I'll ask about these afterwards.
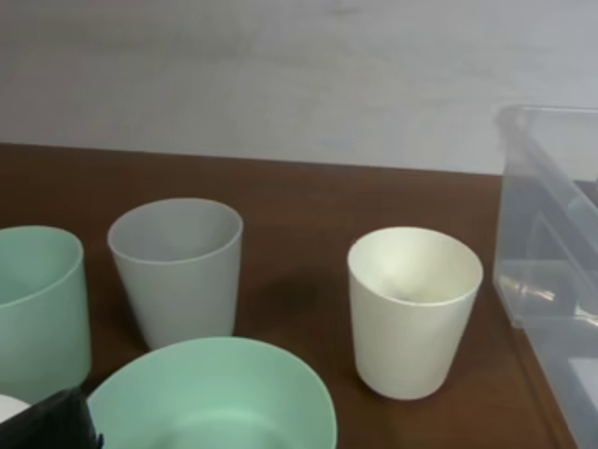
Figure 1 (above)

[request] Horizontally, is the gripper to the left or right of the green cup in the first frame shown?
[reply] Right
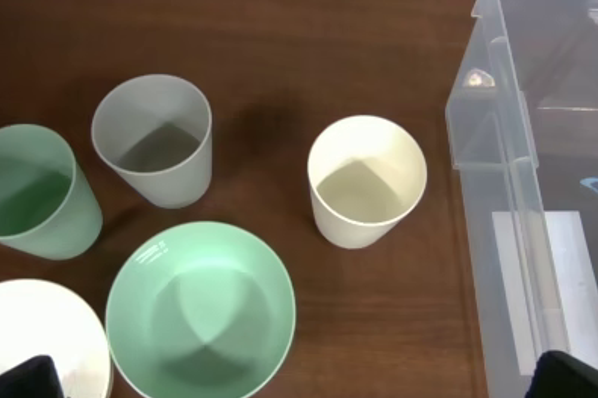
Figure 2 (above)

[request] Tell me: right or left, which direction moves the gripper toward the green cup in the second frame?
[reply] Left
